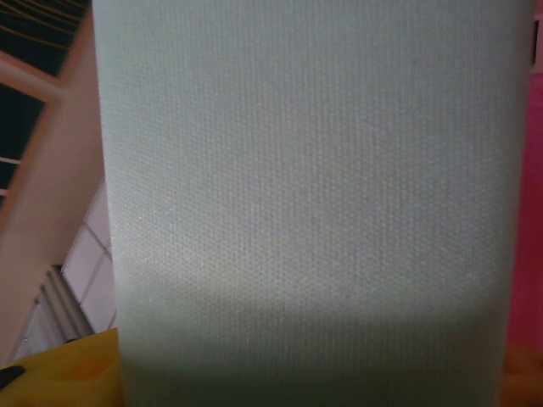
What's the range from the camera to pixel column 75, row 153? about 59.0cm
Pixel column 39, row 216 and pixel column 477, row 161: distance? about 69.6cm
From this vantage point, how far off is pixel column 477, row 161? about 5.0cm
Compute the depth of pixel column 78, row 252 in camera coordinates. about 58.0cm
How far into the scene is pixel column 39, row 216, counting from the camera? about 58.7cm
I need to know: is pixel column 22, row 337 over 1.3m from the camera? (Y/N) N
